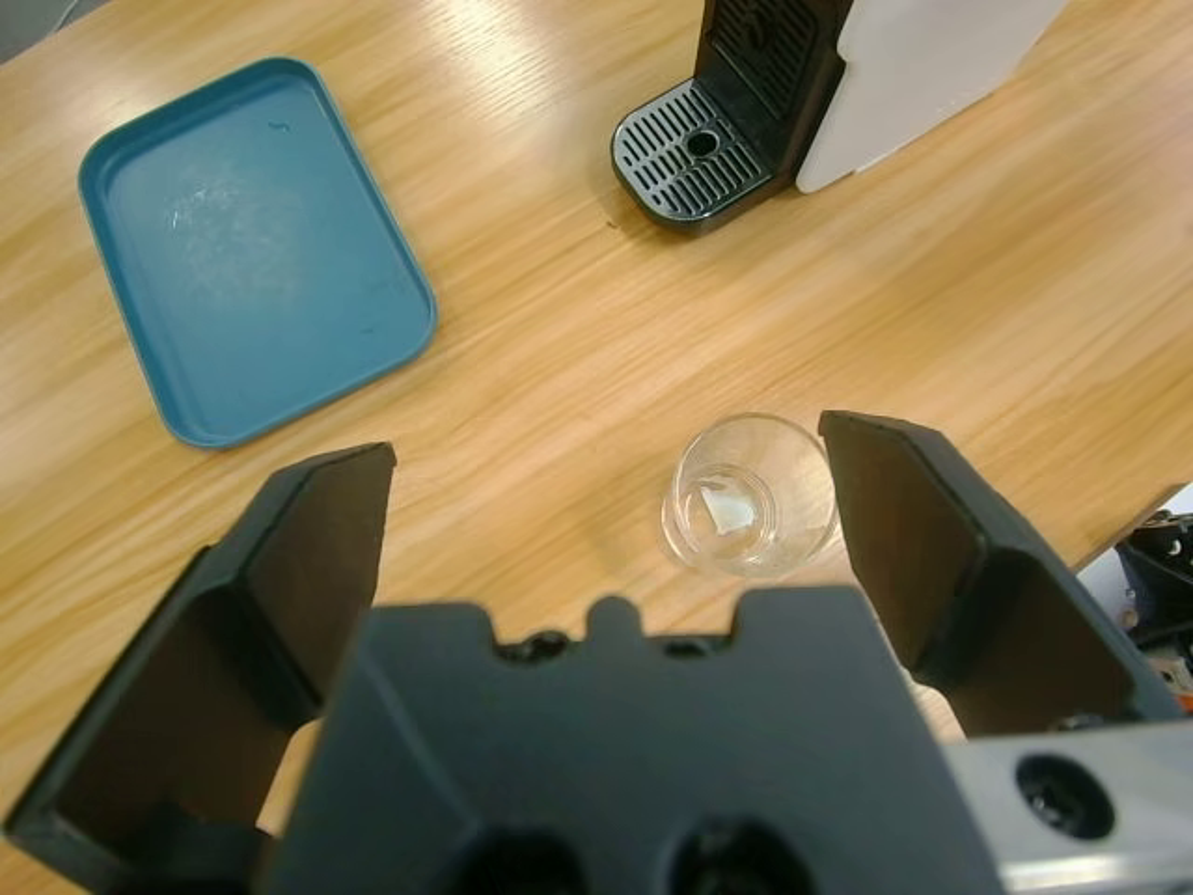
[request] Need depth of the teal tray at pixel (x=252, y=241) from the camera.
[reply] Around 347 mm.
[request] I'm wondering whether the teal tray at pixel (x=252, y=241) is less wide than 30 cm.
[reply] Yes.
